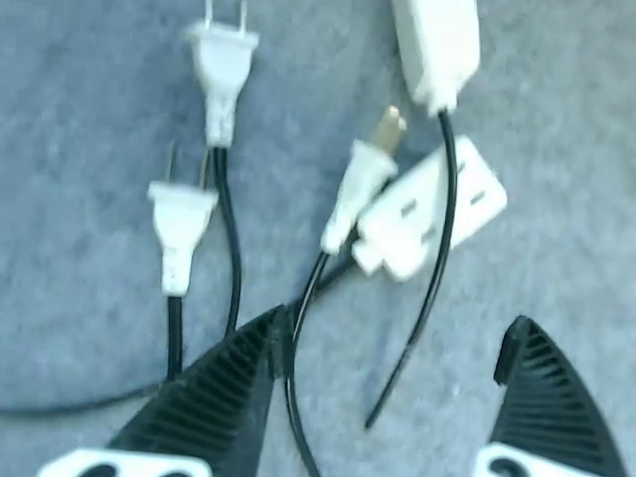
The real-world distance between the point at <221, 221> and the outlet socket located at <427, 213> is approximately 0.079 metres.
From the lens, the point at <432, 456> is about 0.187 metres away.
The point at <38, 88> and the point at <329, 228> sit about 0.120 metres from each other.
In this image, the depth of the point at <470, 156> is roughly 0.161 metres.
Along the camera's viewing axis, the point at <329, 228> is 0.168 metres out.
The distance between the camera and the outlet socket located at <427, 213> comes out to 0.162 metres.
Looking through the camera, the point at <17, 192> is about 0.169 metres away.
